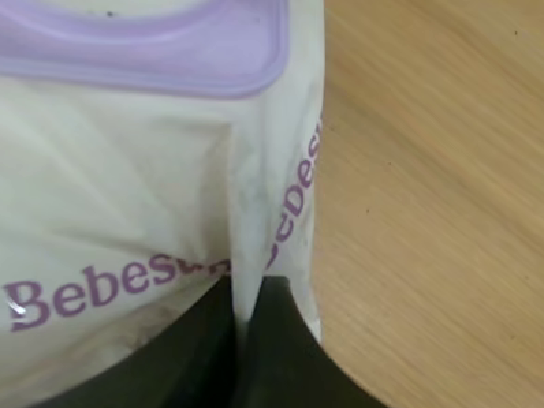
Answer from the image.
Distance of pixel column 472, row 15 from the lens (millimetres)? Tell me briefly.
The distance between the lens and pixel column 472, row 15 is 278mm.
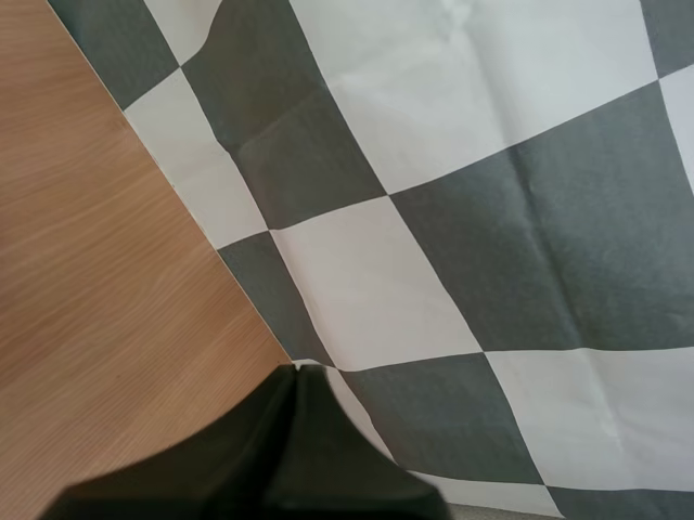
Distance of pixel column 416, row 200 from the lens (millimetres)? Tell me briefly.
The distance between the lens and pixel column 416, row 200 is 278mm.
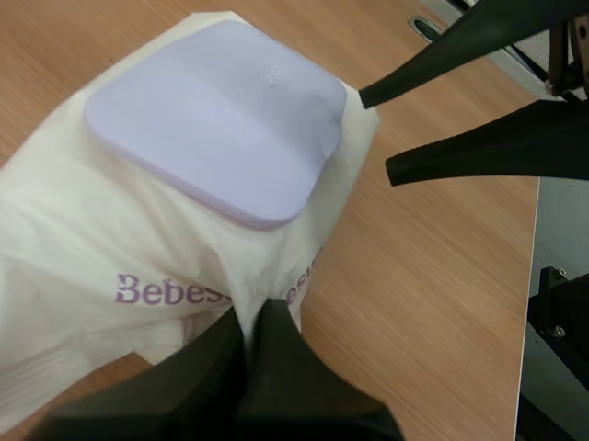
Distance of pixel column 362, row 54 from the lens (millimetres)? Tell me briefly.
The distance between the lens and pixel column 362, row 54 is 373mm.
